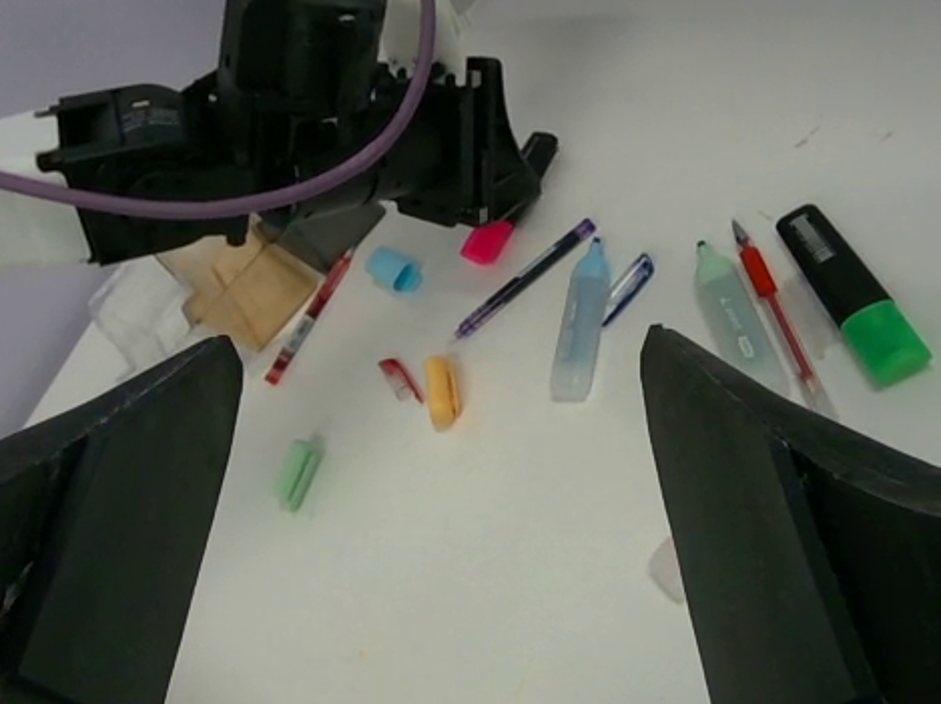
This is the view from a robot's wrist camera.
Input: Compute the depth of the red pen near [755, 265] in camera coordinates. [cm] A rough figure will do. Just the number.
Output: 42
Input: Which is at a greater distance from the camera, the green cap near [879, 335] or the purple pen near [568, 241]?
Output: purple pen
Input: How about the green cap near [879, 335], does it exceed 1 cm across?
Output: yes
